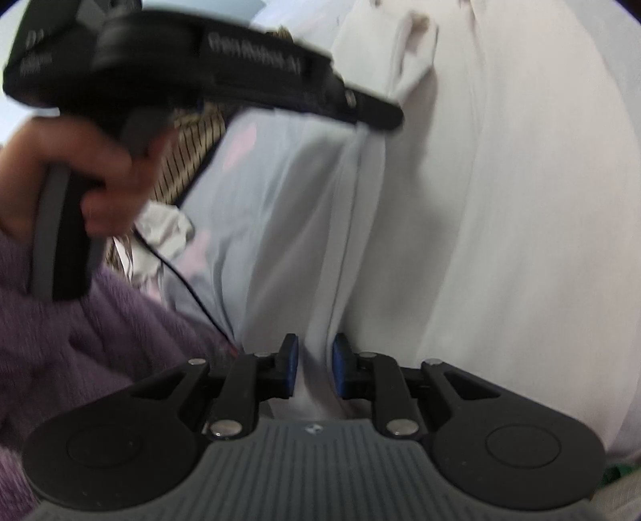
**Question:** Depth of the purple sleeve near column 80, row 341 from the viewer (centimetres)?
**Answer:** ~20.0cm

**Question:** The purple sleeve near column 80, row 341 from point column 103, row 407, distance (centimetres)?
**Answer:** ~21.7cm

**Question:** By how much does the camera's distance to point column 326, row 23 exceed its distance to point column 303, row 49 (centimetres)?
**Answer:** ~27.0cm

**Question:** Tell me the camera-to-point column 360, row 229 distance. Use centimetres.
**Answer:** ~14.4cm

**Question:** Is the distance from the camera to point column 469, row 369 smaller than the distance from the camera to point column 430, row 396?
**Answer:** no

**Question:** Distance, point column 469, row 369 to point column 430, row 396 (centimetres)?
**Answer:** ~4.6cm

